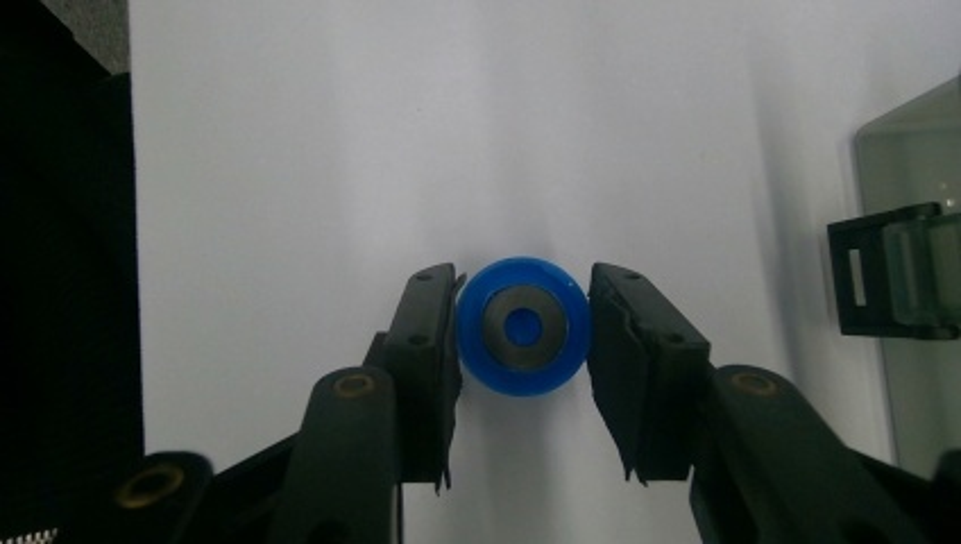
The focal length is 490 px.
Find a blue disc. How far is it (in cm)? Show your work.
Position in the image: (522, 304)
Edge pixels: (523, 259), (523, 395)
Apparent size = 395 - 259 = 136 px
Real size ≈ 2.4 cm
Depth = focal length * real size / apparent size = 490 * 2.4 / 136 = 8.6 cm
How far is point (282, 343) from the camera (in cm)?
12.3
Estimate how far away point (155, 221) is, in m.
0.12
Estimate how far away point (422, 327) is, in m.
0.07
